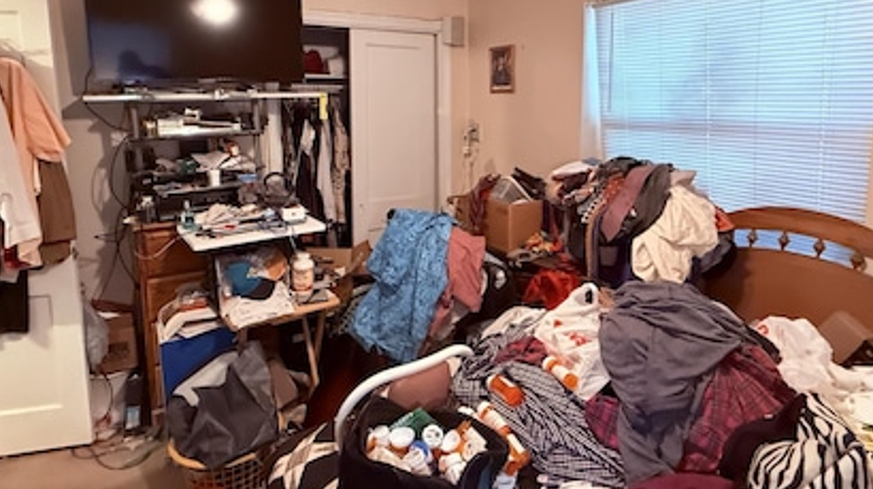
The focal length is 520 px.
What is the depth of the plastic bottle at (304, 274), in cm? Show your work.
Opposite edges: (302, 250), (302, 299)
True size ≈ 22.2 cm
Size in pixels = 299 − 250 = 49 px
Distance = focal length × true size ÷ size in pixels = 520 × 22.2 ÷ 49 = 235.6 cm
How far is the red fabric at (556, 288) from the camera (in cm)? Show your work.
Opposite edges: (527, 284), (581, 284)
True size ≈ 27.0 cm
Size in pixels = 581 − 527 = 54 px
Distance = focal length × true size ÷ size in pixels = 520 × 27.0 ÷ 54 = 260.0 cm
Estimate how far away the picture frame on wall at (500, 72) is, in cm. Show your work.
Opposite edges: (502, 45), (502, 93)
True size ≈ 33.4 cm
Size in pixels = 93 − 45 = 48 px
Distance = focal length × true size ÷ size in pixels = 520 × 33.4 ÷ 48 = 361.8 cm
